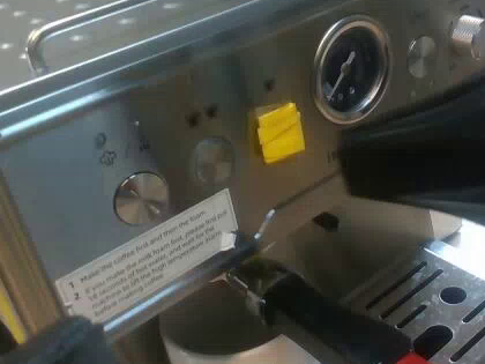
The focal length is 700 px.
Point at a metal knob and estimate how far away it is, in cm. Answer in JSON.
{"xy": [472, 37], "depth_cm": 32.7}
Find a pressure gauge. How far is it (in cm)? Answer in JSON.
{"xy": [353, 52], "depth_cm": 28.9}
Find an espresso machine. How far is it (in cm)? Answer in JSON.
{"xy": [159, 108], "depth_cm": 23.1}
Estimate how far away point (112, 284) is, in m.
0.24
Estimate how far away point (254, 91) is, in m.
0.26
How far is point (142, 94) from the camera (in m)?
0.23
